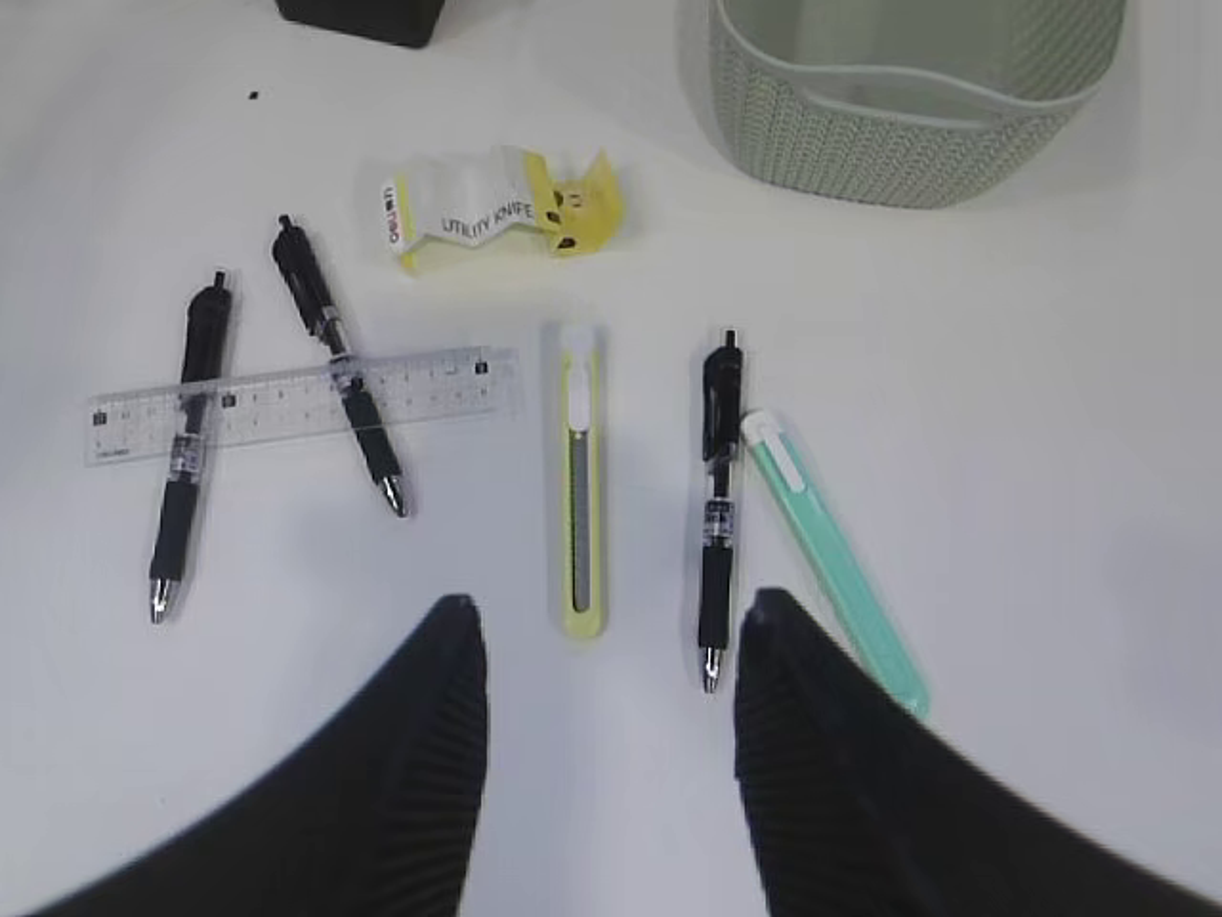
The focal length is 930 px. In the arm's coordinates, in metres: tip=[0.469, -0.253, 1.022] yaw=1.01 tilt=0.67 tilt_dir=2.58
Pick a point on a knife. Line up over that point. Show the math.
Knife: pixel (583, 499)
Going straight down, the gripper lands at: (595, 640)
Error right in the image ~ -0.005 m
Error up in the image ~ 0.053 m
Image right, in the arm's axes = (cos(yaw), sin(yaw)) = (cos(1.01), sin(1.01)) = (0.532, 0.847)
Image up, in the arm's axes = (-sin(yaw), cos(yaw)) = (-0.847, 0.532)
Move = error right * image right + error up * image up = -0.005 * (0.532, 0.847) + 0.053 * (-0.847, 0.532) = (-0.048, 0.024) m
Goal = tip + move = (0.469, -0.253) + (-0.048, 0.024) = (0.421, -0.229) m
Distance to move = sqrt((-0.048)**2 + 0.024**2) = 0.054 m
Lined up already (within 0.02 m)? 0.054 >= 0.02, so no
